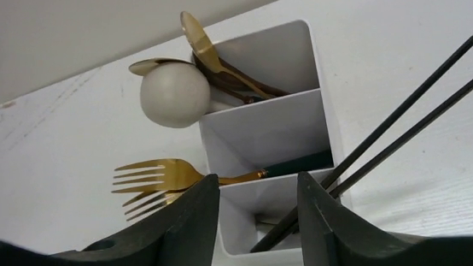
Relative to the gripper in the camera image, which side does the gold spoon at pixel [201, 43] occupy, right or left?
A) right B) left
B)
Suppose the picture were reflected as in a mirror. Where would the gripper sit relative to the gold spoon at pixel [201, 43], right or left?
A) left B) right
A)
